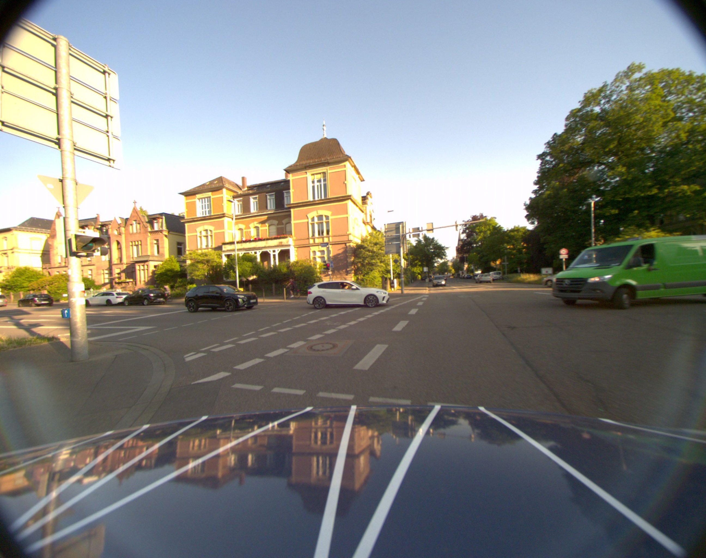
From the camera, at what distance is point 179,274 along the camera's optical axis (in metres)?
35.9

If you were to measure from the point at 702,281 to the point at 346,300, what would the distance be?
1271cm

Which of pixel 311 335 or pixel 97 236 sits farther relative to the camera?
pixel 97 236

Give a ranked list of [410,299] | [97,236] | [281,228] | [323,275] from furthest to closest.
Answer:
[97,236], [281,228], [323,275], [410,299]

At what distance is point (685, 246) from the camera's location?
8.29 m

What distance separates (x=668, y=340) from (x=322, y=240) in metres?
26.8

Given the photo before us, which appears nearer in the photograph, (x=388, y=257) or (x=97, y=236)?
(x=388, y=257)

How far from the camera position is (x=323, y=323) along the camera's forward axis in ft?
30.2

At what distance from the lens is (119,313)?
55.1ft

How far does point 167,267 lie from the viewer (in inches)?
1366

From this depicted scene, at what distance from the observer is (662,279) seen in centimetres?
813

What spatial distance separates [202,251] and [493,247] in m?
46.2

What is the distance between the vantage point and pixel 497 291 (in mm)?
19722

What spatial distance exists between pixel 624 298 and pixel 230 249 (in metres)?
34.7

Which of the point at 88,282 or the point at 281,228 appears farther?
the point at 88,282

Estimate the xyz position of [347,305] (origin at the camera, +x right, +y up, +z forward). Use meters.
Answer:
(-0.36, -1.20, 12.55)

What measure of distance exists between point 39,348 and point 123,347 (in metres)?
2.06

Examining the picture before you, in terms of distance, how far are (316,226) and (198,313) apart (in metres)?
17.6

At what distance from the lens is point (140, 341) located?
26.3ft

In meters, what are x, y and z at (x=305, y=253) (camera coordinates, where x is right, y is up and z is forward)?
(-5.92, 3.42, 29.82)

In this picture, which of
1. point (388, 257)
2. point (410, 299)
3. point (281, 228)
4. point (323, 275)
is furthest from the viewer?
point (281, 228)

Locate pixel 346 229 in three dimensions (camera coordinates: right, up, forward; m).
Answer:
(-0.94, 5.96, 28.24)

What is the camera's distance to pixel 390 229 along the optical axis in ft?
75.4
